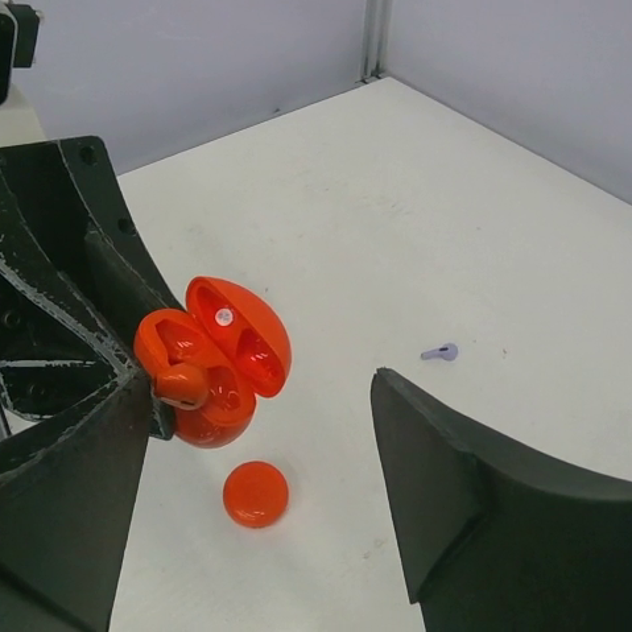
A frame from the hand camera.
* **the lavender earbud near (440, 352) side relative to gripper (left/right):** right
* **tool tip to the red round disc near (255, 494) along axis:** 6.0 cm
* **end effector lateral offset to the red round disc near (255, 494):** 0.7 cm left
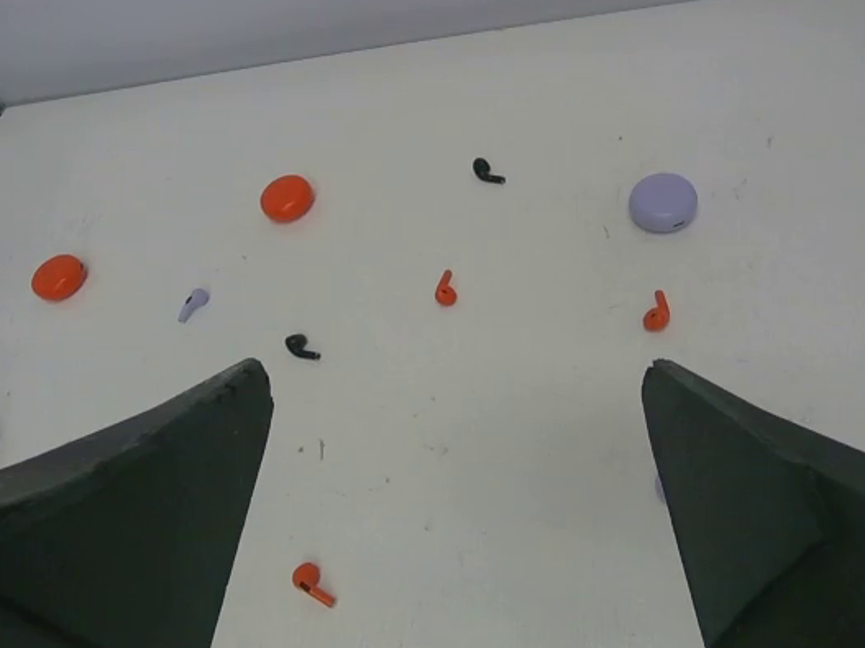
* **the red earbud near (312, 583) side relative to gripper (left/right):** left
* **tool tip to the red earbud near (312, 583) along axis:** 3.1 cm
